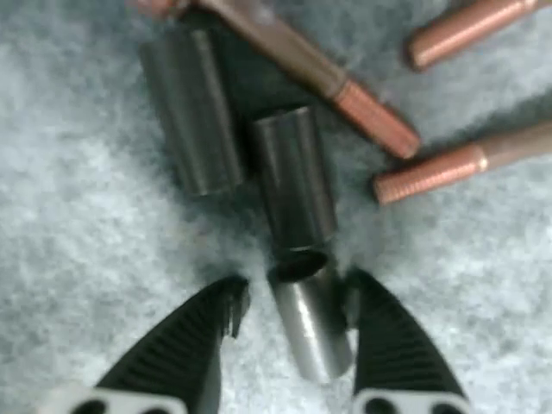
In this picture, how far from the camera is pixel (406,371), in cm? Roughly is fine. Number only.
8
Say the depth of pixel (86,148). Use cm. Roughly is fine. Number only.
11
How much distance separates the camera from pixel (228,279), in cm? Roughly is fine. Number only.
12
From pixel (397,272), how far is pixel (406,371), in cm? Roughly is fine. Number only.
4
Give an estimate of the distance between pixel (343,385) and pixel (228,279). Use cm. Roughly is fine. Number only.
6
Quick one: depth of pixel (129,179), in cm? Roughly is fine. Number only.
11
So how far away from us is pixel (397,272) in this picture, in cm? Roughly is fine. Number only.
12
